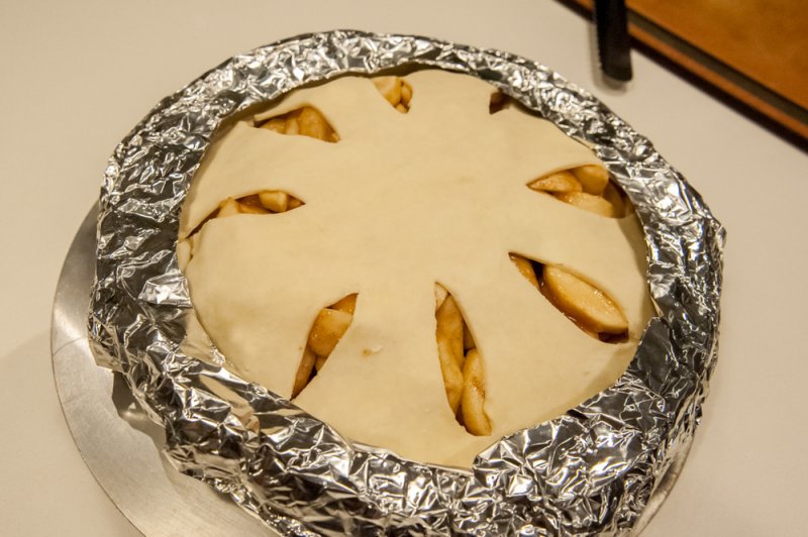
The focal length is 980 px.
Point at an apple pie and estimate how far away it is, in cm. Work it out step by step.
Pixel: (416, 260)
Opposite edges: (186, 208), (646, 317)
Size in the image = sqrt((646 - 186)^2 + (317 - 208)^2) = 473 px
Real size ≈ 18.5 cm
Depth = focal length * real size / size in the image = 980 * 18.5 / 473 = 38.3 cm
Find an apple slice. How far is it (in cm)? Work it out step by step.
Pixel: (583, 302)
Opposite edges: (542, 274), (625, 332)
Size in the image = sqrt((625 - 542)^2 + (332 - 274)^2) = 101 px
Real size ≈ 4.0 cm
Depth = focal length * real size / size in the image = 980 * 4.0 / 101 = 38.8 cm
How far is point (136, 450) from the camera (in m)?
0.39
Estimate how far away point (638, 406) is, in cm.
35.9
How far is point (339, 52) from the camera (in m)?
0.45
